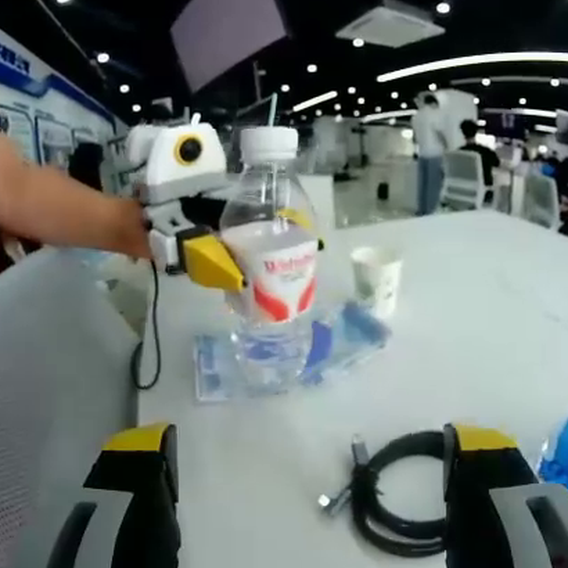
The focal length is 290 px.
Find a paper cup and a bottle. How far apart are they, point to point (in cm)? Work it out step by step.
Paper cup: pixel (377, 279), depth ≈ 35.6 cm
Bottle: pixel (270, 272), depth ≈ 16.5 cm
Gap across the image ≈ 10.8 cm
Depth gap = 35.6 − 16.5 = 19.1 cm
Straight-line distance = √(gap across the image² + depth gap²) = √(10.8² + 19.1²) = 21.9 cm
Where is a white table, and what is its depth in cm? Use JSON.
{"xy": [509, 320], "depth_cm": 34.8}
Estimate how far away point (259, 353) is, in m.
0.208
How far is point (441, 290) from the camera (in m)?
0.442
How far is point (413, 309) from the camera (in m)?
0.400
